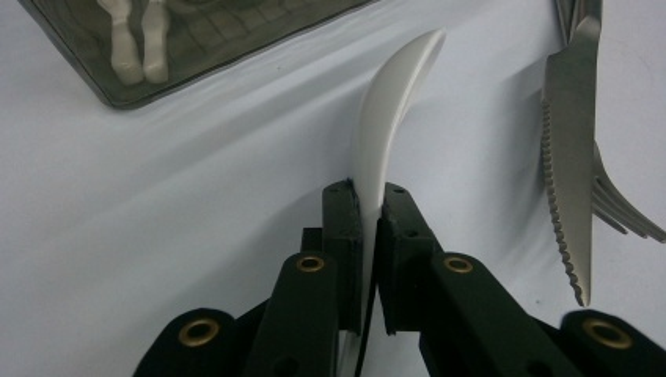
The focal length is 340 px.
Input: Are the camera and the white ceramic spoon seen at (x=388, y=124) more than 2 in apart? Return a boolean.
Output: True
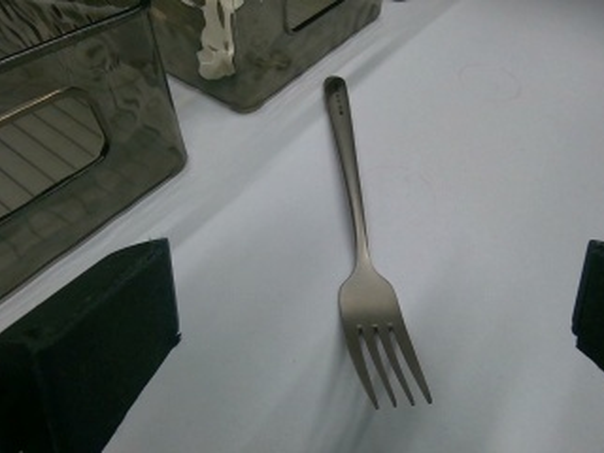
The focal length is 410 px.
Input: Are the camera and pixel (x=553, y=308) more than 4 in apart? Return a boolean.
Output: True
